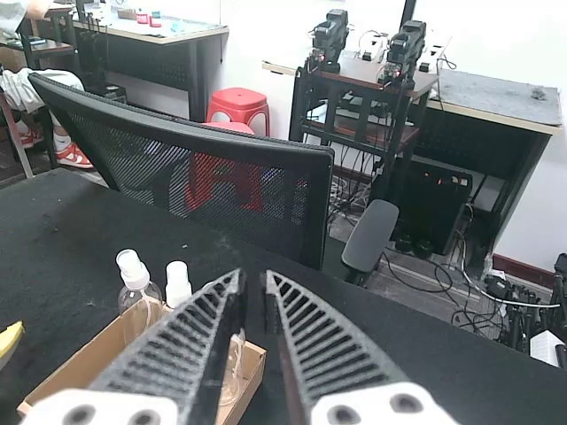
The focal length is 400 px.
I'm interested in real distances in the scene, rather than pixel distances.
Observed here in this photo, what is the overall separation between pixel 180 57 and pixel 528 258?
69.42 inches

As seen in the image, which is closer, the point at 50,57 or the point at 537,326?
the point at 537,326

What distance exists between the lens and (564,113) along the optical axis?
1.26 meters

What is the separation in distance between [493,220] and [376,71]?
2.700 feet

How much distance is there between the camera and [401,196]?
1.52m

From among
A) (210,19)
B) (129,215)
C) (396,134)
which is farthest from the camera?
(210,19)

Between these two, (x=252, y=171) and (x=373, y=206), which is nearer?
(x=252, y=171)

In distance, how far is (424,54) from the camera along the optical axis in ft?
4.26

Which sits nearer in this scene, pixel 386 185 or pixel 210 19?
pixel 386 185

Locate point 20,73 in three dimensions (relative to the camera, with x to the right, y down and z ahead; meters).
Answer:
(-1.062, -0.557, 1.655)

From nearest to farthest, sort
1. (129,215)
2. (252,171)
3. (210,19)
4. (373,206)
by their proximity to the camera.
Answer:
(252,171), (129,215), (373,206), (210,19)

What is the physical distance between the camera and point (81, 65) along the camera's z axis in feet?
6.63

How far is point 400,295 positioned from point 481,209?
0.55m

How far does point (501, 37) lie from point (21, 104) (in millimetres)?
1828

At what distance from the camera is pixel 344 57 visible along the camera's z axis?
128.9 cm

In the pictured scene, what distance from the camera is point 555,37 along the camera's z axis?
125.3 centimetres

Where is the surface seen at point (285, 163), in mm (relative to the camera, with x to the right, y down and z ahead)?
(8, -49, 435)

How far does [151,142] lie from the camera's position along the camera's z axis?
0.50 m

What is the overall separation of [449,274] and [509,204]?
33.6 cm

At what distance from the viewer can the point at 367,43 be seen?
136.6cm

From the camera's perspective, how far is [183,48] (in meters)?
1.94

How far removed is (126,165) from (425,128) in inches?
47.33

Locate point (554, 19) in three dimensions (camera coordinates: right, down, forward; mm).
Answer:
(855, -589, 1234)
